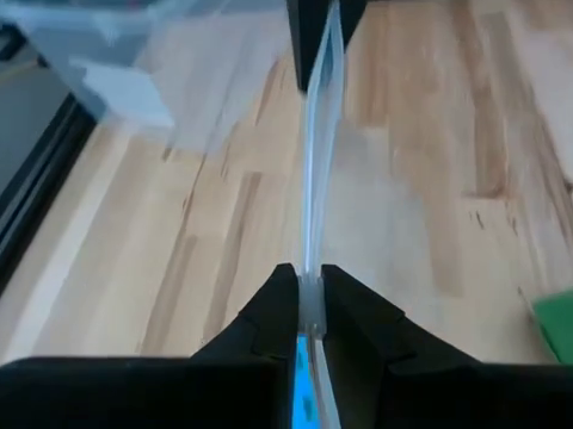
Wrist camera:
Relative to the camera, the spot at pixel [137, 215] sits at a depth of 34 centimetres.
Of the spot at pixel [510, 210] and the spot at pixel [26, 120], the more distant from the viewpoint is the spot at pixel [26, 120].
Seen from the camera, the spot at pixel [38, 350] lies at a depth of 28 centimetres.
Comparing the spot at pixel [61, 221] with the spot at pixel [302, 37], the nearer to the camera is the spot at pixel [302, 37].
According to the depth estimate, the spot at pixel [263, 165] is 36 centimetres from the camera.
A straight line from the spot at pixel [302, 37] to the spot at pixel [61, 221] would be 31 centimetres long.
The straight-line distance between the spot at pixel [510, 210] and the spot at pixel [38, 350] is 37 centimetres.
